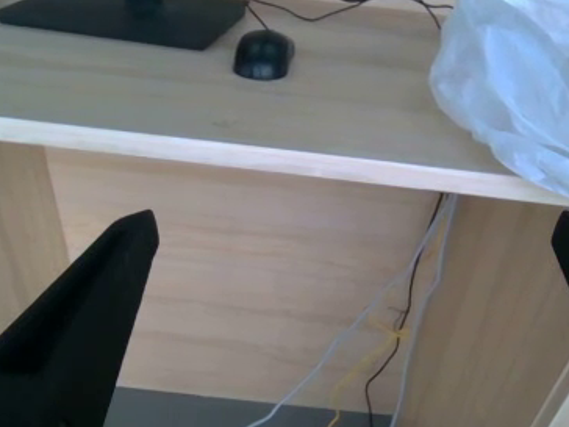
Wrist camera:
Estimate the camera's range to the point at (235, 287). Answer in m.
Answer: 1.055
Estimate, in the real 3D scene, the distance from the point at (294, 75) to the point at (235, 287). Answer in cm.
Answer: 65.6
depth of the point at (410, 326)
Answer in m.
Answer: 1.013
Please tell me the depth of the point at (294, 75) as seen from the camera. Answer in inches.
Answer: 18.6
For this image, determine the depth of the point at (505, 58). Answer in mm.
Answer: 331
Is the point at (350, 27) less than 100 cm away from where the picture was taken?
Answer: Yep.
